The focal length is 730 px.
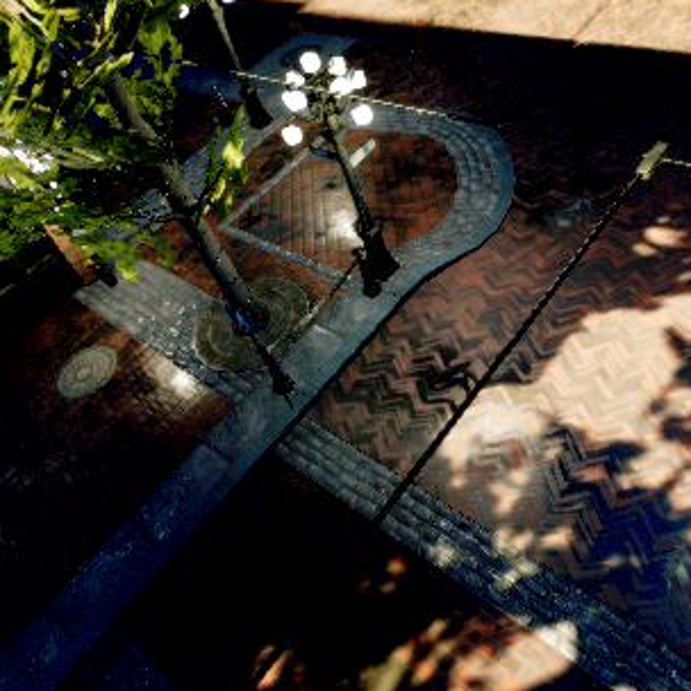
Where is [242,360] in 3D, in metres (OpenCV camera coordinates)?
(-1.49, 0.13, 10.58)

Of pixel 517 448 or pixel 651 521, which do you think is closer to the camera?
pixel 651 521

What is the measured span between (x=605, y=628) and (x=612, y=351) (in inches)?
128

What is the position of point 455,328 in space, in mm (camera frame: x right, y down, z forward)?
(1501, -307, 10024)

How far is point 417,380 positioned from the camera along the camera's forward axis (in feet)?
31.7

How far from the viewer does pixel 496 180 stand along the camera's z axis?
1168 centimetres

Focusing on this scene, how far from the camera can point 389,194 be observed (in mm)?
12188

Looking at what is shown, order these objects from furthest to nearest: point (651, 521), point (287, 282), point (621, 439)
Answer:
point (287, 282), point (621, 439), point (651, 521)

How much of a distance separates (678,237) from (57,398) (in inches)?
366

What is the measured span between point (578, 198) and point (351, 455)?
17.4 feet

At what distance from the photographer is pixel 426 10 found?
16447mm

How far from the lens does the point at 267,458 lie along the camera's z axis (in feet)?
31.4

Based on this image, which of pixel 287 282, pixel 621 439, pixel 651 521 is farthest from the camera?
pixel 287 282

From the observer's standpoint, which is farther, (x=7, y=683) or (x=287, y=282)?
(x=287, y=282)

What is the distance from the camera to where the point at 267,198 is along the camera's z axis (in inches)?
513

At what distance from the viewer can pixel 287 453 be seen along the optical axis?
9527 millimetres

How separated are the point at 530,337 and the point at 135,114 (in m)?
5.70

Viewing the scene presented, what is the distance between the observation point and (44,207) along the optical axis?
7.99 meters

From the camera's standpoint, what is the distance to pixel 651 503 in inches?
309

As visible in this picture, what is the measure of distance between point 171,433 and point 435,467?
366 cm

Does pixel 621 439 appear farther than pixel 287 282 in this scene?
No

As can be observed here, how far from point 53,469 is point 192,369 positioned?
7.43 feet

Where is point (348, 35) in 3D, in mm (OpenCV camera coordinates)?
(85, -7594, 16712)
